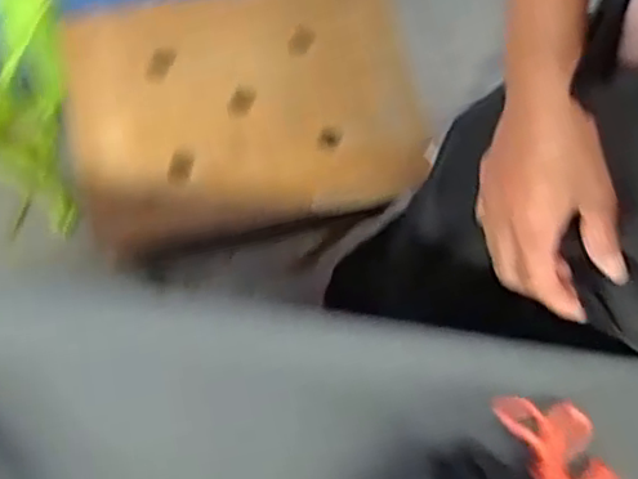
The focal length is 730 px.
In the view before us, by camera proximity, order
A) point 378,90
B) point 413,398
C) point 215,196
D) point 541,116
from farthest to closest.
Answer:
1. point 378,90
2. point 215,196
3. point 413,398
4. point 541,116

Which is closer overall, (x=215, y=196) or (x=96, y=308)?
(x=96, y=308)

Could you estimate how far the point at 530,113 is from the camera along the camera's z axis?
0.417 meters

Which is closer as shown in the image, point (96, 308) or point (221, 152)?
point (96, 308)

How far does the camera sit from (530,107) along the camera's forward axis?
16.41 inches

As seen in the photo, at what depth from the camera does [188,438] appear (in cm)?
42.0

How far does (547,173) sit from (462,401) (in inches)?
5.70

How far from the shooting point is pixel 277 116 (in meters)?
0.750

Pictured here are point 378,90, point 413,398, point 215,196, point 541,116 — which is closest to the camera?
point 541,116

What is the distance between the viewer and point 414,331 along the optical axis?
46.7 cm

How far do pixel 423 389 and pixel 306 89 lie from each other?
0.393 m

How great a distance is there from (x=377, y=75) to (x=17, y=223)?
775mm

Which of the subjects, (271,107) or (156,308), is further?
(271,107)

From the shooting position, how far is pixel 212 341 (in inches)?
16.84

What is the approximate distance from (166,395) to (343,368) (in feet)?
0.337

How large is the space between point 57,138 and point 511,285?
0.945m

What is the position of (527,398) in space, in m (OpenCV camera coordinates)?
(0.120, 0.091, 0.477)

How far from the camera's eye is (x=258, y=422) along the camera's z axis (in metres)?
0.431

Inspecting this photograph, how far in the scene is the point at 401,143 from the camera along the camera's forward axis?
77.4 centimetres

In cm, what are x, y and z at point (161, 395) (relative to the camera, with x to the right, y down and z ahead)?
(-8.9, 8.7, 41.9)

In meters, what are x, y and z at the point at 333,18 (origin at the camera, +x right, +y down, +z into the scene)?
(0.015, -0.235, 0.766)

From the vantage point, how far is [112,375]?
1.349 feet

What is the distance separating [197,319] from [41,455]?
0.109 metres
